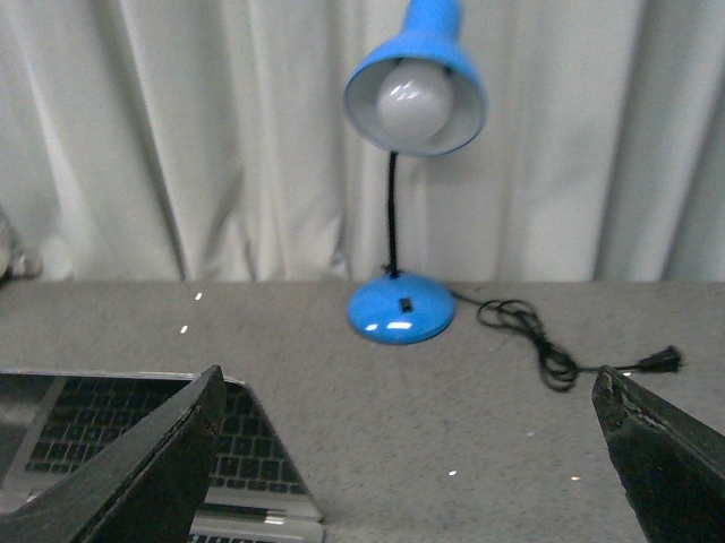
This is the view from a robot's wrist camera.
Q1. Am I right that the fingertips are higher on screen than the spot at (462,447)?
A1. yes

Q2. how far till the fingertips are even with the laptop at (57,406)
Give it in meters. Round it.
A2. 0.12 meters

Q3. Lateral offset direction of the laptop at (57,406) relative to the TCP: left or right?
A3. left

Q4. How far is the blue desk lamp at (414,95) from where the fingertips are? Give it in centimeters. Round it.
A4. 35 centimeters

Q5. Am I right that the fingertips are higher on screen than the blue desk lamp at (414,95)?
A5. no

